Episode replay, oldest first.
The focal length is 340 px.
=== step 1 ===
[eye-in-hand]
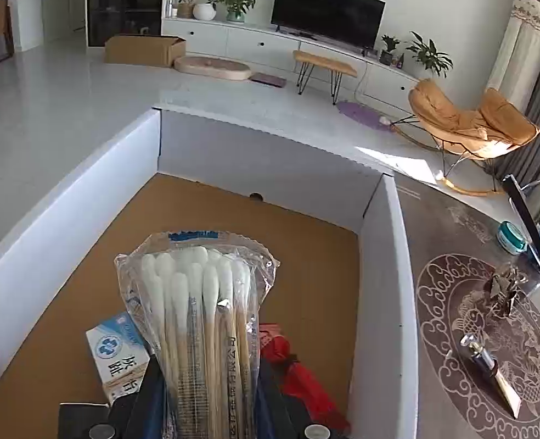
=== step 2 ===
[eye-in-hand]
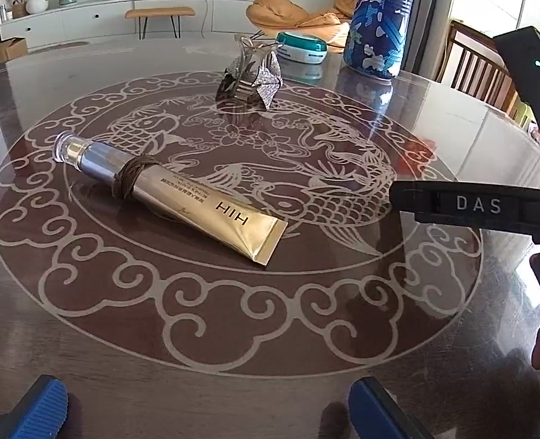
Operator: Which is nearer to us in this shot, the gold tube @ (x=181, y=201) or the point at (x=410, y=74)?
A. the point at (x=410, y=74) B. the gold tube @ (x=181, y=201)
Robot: B
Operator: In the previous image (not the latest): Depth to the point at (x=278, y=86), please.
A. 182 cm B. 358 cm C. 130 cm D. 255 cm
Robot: D
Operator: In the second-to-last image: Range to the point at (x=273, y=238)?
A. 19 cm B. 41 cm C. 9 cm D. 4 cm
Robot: B
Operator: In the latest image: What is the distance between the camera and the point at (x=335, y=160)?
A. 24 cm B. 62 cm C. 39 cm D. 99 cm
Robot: A
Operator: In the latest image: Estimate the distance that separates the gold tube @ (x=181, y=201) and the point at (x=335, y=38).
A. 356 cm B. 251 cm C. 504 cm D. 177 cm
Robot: D
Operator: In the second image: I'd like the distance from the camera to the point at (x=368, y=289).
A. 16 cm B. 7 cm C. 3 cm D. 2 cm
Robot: A
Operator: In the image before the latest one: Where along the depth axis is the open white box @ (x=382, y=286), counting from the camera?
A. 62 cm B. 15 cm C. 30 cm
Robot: C
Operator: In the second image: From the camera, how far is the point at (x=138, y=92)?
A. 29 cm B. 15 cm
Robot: A
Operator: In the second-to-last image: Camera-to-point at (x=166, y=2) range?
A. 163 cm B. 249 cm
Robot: B
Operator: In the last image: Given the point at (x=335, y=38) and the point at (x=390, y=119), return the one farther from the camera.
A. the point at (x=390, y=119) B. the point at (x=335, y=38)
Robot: B
